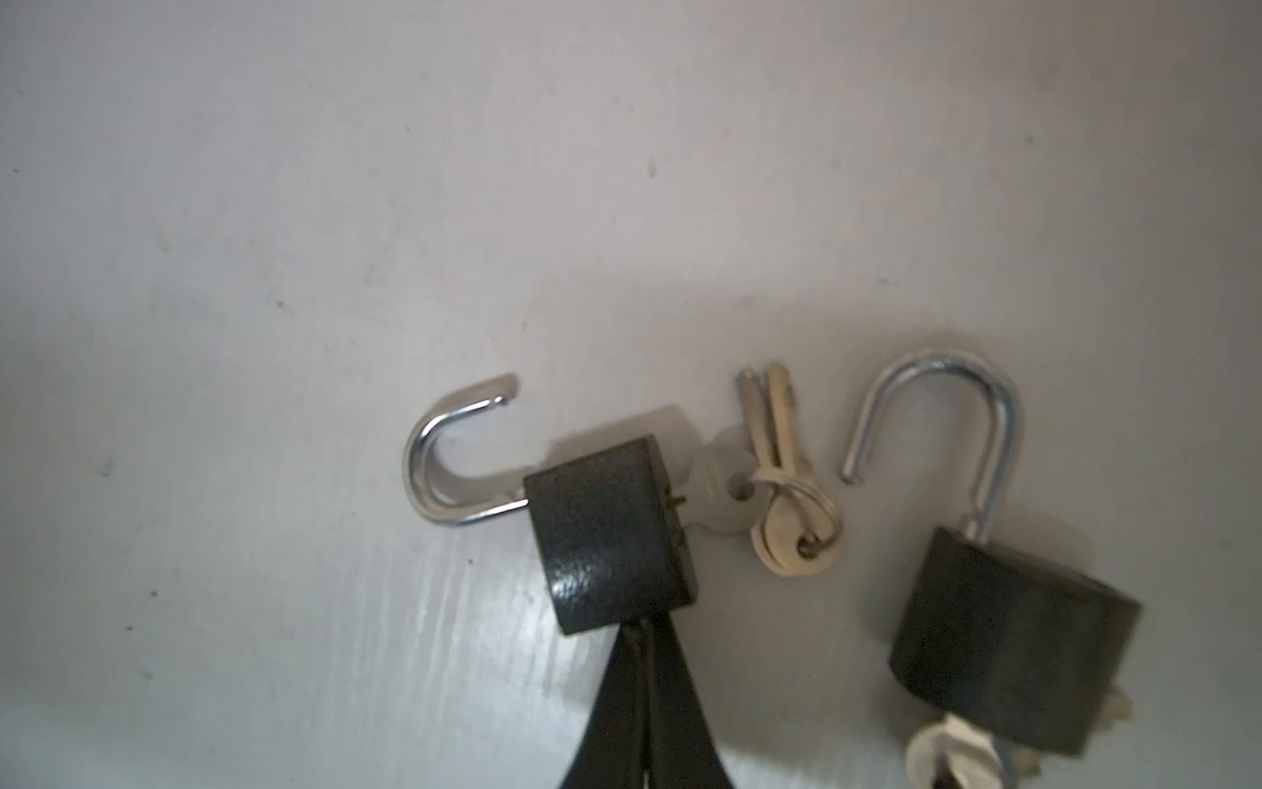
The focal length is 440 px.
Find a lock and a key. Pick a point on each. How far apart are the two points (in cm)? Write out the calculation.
Lock: pixel (1014, 631), depth ≈ 8.0 cm
Key: pixel (725, 505), depth ≈ 9.6 cm
Difference across the image ≈ 5.3 cm
Depth difference = 9.6 − 8.0 = 1.6 cm
Straight-line distance = √(difference across the image² + depth difference²) = √(5.3² + 1.6²) = 5.5 cm
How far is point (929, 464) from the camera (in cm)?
8.9
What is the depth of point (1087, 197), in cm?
8.3
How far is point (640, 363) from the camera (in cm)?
9.7
